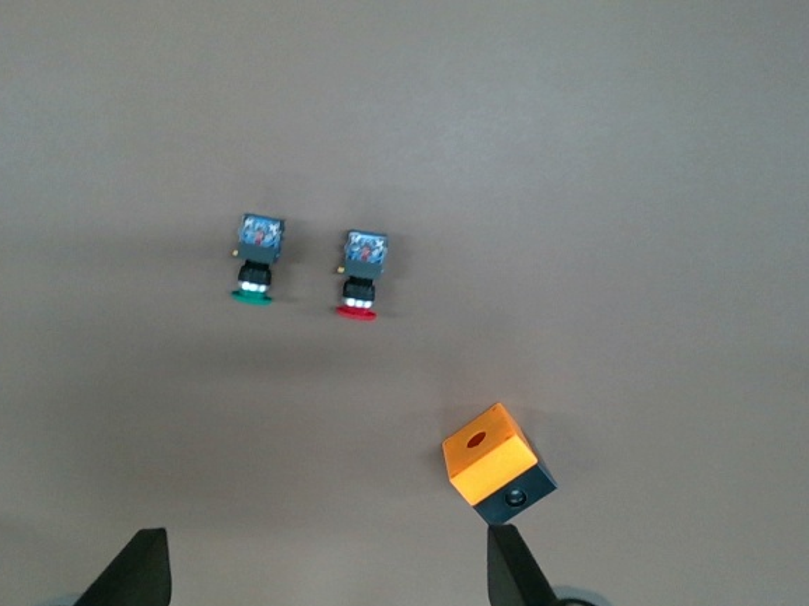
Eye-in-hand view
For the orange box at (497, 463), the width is 7.8 cm.
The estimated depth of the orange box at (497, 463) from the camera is 47.1 cm.
